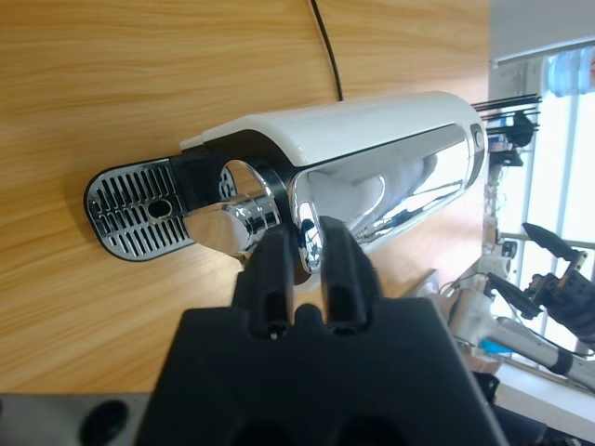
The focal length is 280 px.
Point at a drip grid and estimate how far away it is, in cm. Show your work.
Pixel: (131, 205)
Opposite edges: (122, 166), (149, 259)
Apparent span = sqrt((149 - 122)**2 + (259 - 166)**2) = 97 px
Physical span ~ 8.3 cm
Distance from the camera = focal length * physical span / apparent span = 280 * 8.3 / 97 = 24.0 cm
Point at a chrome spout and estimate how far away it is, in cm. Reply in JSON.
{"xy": [233, 209], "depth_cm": 13.6}
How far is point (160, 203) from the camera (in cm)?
25.1
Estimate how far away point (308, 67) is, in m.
0.359
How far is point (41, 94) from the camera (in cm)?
20.5
